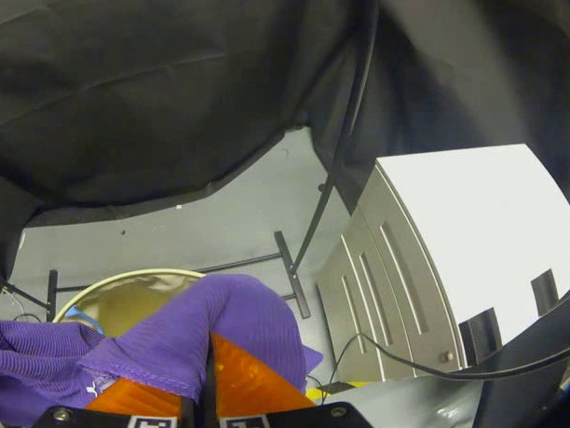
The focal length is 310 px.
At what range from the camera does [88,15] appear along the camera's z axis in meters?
0.523

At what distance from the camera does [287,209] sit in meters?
1.054

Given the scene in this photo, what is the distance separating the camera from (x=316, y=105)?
1.186m

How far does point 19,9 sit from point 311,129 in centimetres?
124.0

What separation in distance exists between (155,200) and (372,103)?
905 millimetres

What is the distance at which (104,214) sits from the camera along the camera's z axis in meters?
0.942

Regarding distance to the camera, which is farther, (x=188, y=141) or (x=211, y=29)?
(x=188, y=141)

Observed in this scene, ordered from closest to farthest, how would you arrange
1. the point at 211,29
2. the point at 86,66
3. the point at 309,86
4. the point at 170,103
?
1. the point at 86,66
2. the point at 211,29
3. the point at 170,103
4. the point at 309,86

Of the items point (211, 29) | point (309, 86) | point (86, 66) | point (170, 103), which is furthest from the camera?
point (309, 86)

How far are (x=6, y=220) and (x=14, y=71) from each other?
63.7 cm

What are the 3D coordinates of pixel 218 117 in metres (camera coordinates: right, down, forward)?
(-0.213, -0.373, 0.942)

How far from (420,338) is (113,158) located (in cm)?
101.8

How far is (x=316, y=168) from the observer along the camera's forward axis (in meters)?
1.191

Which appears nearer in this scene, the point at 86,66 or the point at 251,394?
the point at 251,394

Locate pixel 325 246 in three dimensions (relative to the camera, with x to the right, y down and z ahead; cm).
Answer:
(13.8, 12.1, 98.4)

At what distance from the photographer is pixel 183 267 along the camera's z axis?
0.873 meters

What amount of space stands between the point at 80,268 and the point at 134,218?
28.2 cm

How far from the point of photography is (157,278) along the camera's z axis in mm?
447

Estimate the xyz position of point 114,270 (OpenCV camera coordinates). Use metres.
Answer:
(-0.535, 0.218, 0.825)

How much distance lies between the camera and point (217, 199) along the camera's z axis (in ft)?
3.439

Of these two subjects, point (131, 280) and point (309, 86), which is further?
point (309, 86)

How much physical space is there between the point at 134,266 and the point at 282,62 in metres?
0.943

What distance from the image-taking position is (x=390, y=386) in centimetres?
71.1
